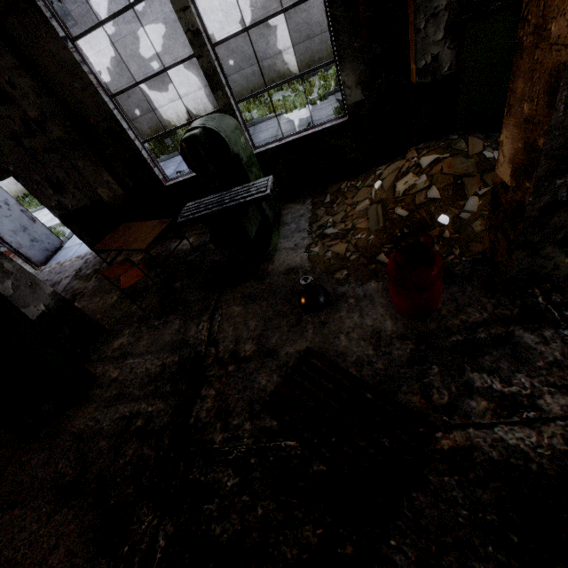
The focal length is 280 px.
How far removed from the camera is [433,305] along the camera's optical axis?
281 cm

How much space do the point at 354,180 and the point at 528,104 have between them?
3168 mm

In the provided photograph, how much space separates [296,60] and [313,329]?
1337cm

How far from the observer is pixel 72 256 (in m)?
8.02

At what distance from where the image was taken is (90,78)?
448 centimetres

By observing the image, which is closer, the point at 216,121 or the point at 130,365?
the point at 216,121

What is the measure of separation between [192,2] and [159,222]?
10.4ft

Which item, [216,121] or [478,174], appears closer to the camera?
[478,174]

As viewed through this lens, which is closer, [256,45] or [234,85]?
[256,45]

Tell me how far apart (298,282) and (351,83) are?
321 cm

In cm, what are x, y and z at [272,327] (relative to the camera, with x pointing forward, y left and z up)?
(362, 15, -56)

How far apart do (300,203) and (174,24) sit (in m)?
11.8

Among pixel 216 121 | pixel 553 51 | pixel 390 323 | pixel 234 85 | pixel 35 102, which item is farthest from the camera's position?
pixel 234 85

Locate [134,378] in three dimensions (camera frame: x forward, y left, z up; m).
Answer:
(3.86, 2.03, -1.28)

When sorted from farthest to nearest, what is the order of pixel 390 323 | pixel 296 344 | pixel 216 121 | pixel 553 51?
pixel 216 121 → pixel 296 344 → pixel 390 323 → pixel 553 51

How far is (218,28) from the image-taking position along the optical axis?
11.5 metres

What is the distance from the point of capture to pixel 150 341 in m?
4.26

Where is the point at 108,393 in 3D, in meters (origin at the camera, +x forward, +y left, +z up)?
(3.84, 2.37, -1.48)

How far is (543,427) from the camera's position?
2086 millimetres

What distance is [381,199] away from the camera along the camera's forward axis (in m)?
4.16

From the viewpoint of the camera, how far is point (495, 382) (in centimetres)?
238

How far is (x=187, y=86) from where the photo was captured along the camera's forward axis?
13.0 meters

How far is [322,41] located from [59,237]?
12606 mm
